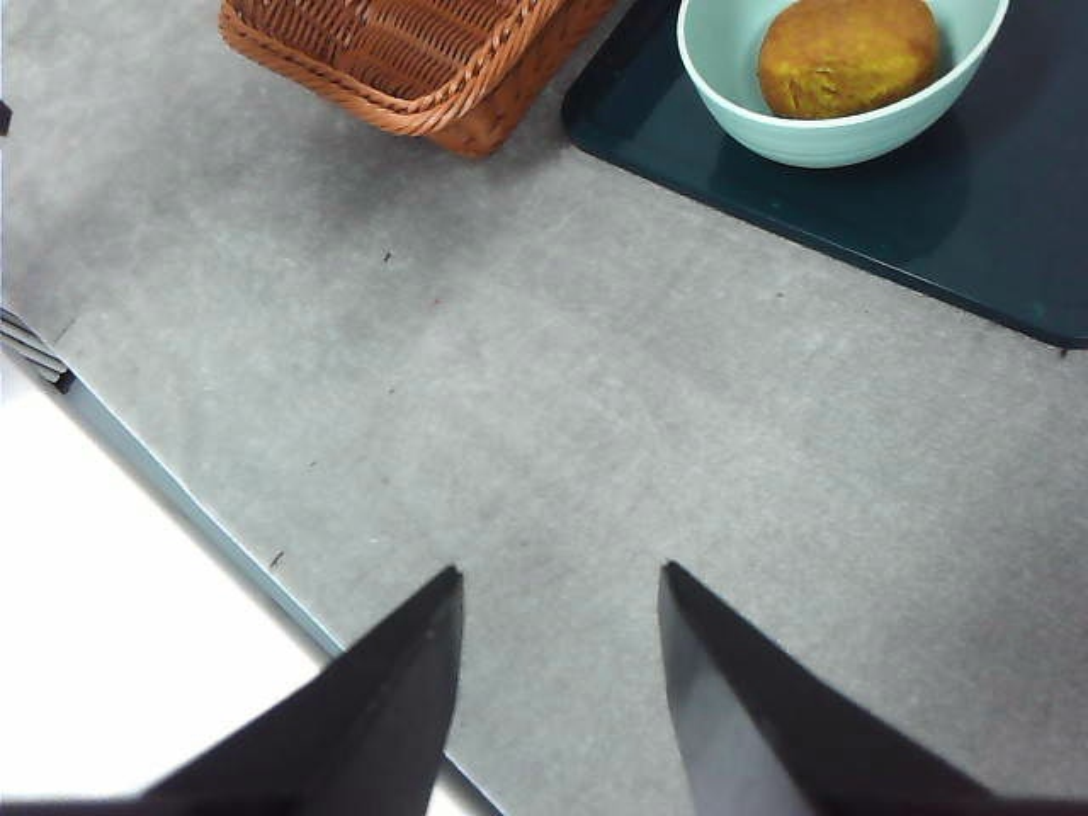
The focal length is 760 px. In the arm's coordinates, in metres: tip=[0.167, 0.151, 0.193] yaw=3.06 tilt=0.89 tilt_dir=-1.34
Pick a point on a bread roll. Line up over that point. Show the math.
Bread roll: at (849, 56)
Going straight down, the gripper lands at: (729, 697)
Gap right in the image ~ 0.075 m
Gap up in the image ~ 0.228 m
Image right, in the arm's axes = (cos(yaw), sin(yaw)) = (cos(3.06), sin(3.06)) = (-0.997, 0.082)
Image up, in the arm's axes = (-sin(yaw), cos(yaw)) = (-0.082, -0.997)
Move = gap right * image right + gap up * image up = 0.075 * (-0.997, 0.082) + 0.228 * (-0.082, -0.997) = (-0.093, -0.221) m
New position = tip + move = (0.167, 0.151) + (-0.093, -0.221) = (0.074, -0.070) m
Length of the move = sqrt((-0.093)**2 + (-0.221)**2) = 0.240 m
Already lined up (within 0.02 m)? 0.240 >= 0.02, so no
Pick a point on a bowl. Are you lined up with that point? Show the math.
Bowl: at (799, 138)
Going straight down, the gripper lands at: (729, 697)
Gap right in the image ~ 0.051 m
Gap up in the image ~ 0.194 m
Image right, in the arm's axes = (cos(yaw), sin(yaw)) = (cos(3.06), sin(3.06)) = (-0.997, 0.082)
Image up, in the arm's axes = (-sin(yaw), cos(yaw)) = (-0.082, -0.997)
Move = gap right * image right + gap up * image up = 0.051 * (-0.997, 0.082) + 0.194 * (-0.082, -0.997) = (-0.067, -0.189) m
New position = tip + move = (0.167, 0.151) + (-0.067, -0.189) = (0.100, -0.038) m
Length of the move = sqrt((-0.067)**2 + (-0.189)**2) = 0.201 m
Lined up (within 0.02 m)? 0.201 >= 0.02, so no
